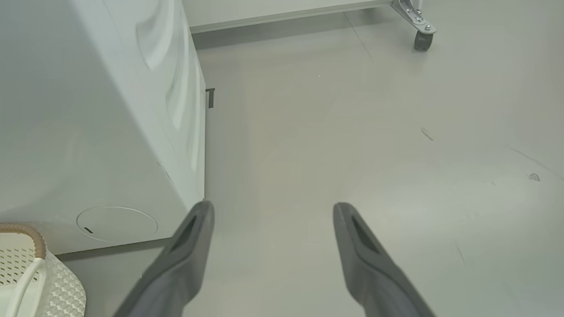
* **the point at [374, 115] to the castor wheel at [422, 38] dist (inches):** 11.7
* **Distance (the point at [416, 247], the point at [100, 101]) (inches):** 18.2
